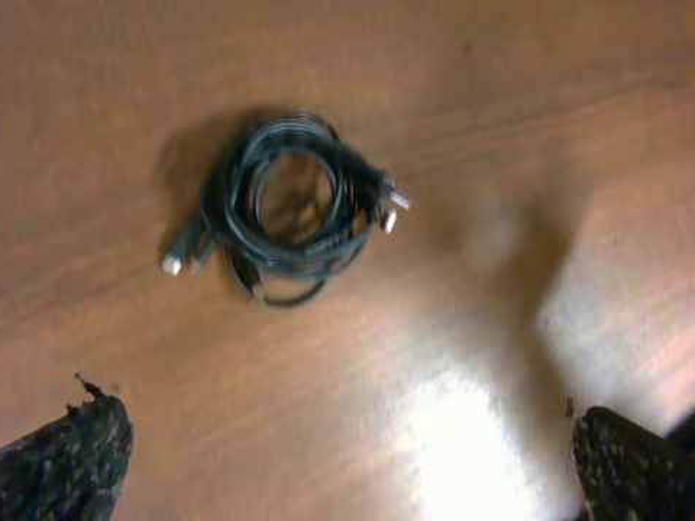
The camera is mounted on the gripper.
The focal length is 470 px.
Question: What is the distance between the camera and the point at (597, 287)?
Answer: Somewhere near 39.4cm.

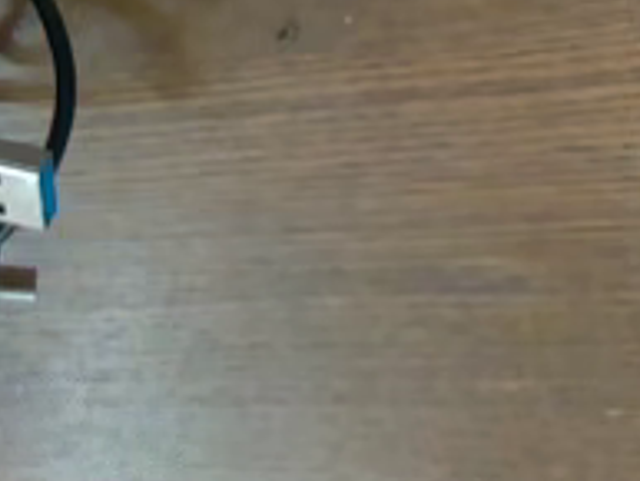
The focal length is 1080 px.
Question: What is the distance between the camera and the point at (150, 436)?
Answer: Somewhere near 25.3cm.

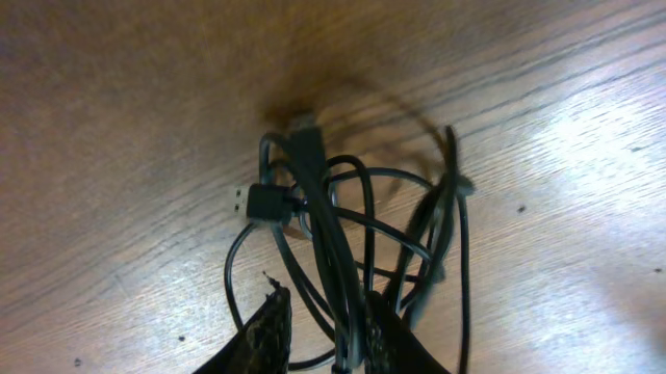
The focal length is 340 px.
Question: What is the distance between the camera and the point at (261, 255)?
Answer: Somewhere near 18.8cm.

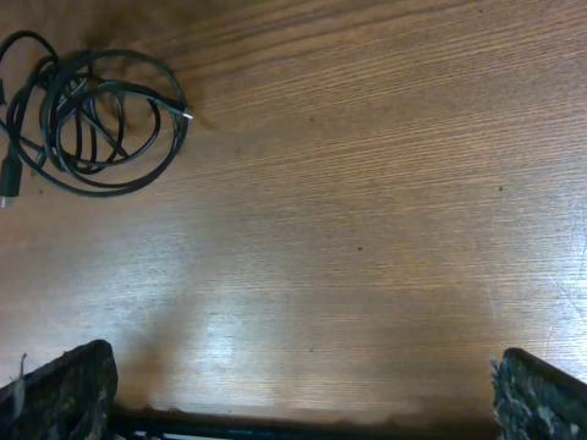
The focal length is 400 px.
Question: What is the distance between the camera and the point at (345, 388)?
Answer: Somewhere near 34.4cm.

